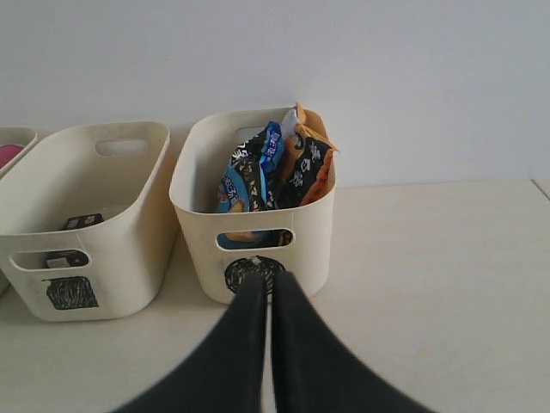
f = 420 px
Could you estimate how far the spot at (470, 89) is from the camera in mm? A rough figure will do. About 572 millimetres
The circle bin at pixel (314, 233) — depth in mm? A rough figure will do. About 436 millimetres
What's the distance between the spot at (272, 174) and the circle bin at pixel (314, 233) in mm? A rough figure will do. About 126 millimetres
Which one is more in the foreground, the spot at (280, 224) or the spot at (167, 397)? The spot at (167, 397)
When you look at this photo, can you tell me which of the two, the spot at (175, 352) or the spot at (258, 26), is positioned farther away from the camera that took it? The spot at (258, 26)
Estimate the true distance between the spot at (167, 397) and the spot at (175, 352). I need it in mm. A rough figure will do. About 426 millimetres
